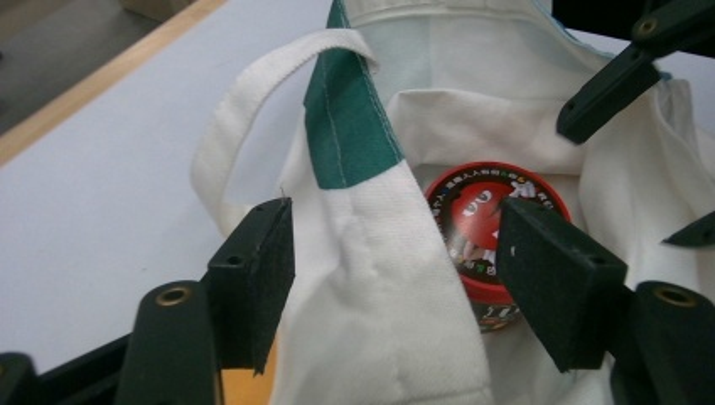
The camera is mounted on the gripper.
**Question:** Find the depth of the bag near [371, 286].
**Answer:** 11.9 centimetres.

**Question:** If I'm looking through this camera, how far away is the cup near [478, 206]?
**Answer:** 15.9 centimetres.

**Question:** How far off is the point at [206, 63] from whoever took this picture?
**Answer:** 37.1 centimetres.

